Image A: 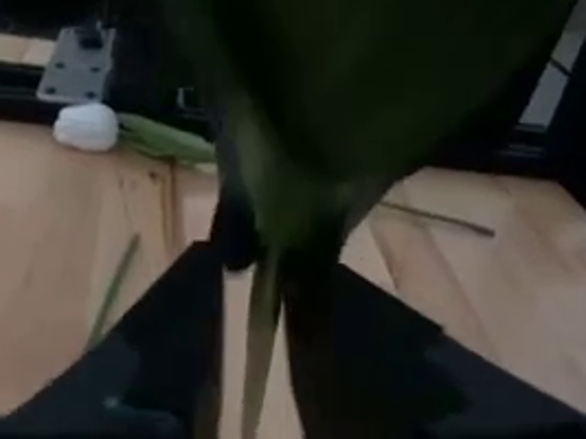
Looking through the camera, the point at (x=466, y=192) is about 59.4 cm away.
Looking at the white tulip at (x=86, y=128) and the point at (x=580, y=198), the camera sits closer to the white tulip at (x=86, y=128).
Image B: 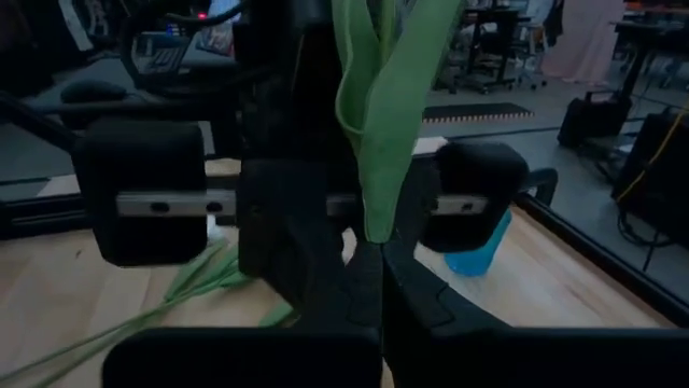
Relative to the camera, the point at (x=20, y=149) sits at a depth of 258.4 cm.
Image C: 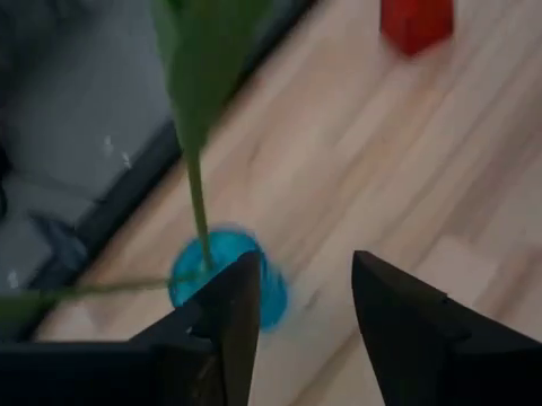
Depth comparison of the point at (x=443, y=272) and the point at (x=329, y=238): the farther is the point at (x=329, y=238).
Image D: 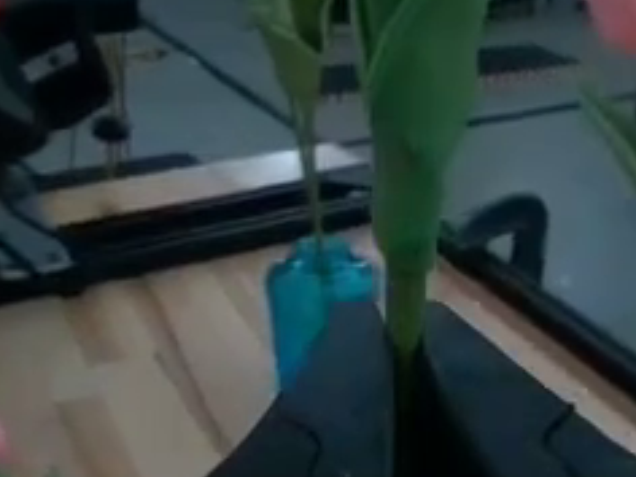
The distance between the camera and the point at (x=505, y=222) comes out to 70.2 cm.
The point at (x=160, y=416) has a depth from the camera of 52.8 cm.
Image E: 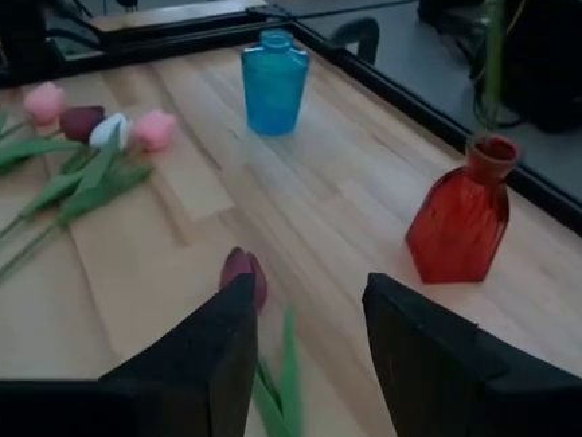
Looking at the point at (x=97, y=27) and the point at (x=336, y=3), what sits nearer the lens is the point at (x=97, y=27).
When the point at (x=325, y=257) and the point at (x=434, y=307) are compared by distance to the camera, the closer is the point at (x=434, y=307).
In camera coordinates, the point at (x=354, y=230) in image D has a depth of 74.7 cm.
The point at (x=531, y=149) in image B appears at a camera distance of 282.1 cm.
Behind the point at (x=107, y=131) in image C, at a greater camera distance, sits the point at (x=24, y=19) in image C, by 76.1 cm.
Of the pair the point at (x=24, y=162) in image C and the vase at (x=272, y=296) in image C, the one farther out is the point at (x=24, y=162) in image C.
